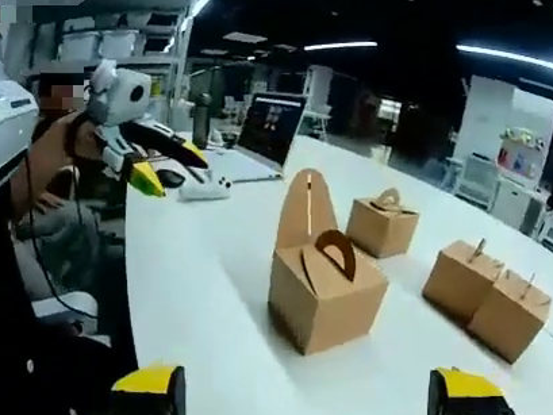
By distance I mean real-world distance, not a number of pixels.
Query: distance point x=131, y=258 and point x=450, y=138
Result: approx 5445 millimeters
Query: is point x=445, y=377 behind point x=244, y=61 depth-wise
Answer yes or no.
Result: no
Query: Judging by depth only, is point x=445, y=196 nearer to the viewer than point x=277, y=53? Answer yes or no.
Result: yes
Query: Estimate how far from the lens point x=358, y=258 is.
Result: The camera is 315 millimeters from point x=358, y=258.
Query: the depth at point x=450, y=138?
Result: I'd estimate 4437 millimeters.
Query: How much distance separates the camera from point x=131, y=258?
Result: Around 401 millimeters.
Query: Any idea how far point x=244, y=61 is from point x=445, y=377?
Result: I get 6469 millimeters.
